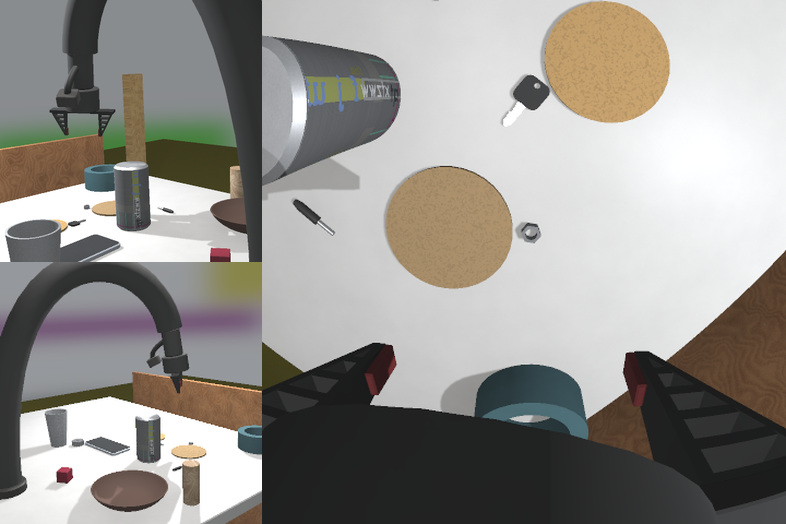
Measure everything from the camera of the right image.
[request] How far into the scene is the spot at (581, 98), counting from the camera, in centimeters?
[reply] Roughly 20.9cm
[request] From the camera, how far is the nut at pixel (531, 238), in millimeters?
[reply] Roughly 255mm
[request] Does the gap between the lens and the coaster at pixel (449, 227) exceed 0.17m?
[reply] Yes
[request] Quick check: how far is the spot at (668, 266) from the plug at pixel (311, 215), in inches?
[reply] Roughly 11.7in
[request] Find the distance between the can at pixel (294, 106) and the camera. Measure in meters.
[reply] Roughly 0.102m
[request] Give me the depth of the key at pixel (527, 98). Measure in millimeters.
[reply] Roughly 210mm
